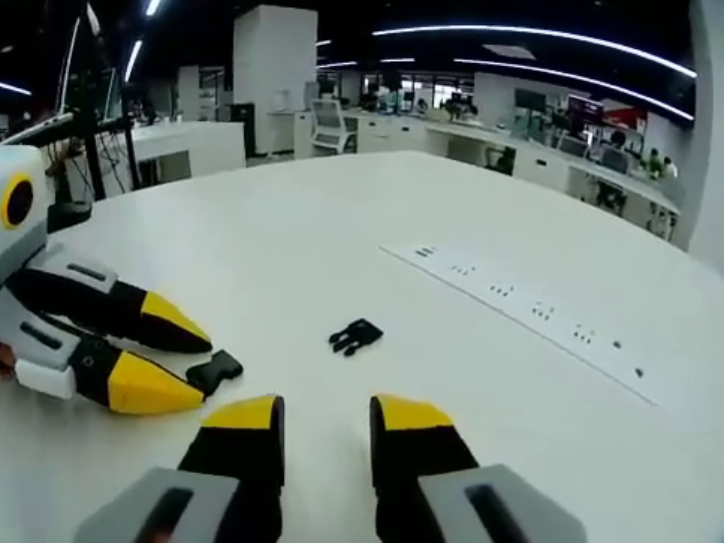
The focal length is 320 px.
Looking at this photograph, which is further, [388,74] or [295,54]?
[388,74]

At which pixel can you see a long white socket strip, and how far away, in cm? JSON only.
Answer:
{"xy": [524, 307], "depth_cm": 23.3}

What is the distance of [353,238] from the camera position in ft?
1.051

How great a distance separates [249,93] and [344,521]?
4997 millimetres

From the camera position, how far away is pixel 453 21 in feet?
11.708

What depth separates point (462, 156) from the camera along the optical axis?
104.26 inches

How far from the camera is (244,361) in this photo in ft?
0.558

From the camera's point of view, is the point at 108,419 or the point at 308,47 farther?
the point at 308,47

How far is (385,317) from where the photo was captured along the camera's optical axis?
215mm

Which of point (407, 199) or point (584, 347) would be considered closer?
point (584, 347)

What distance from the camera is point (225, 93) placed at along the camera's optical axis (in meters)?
4.429

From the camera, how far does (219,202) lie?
40.5 cm

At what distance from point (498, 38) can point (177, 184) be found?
17.675 ft

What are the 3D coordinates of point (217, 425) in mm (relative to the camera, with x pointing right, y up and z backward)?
(-45, -50, -84)

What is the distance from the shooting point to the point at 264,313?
0.210 m

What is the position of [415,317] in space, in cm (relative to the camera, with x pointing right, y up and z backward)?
(3.7, -3.2, -21.8)

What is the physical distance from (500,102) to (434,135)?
3195 mm

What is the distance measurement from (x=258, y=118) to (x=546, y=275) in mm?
4628
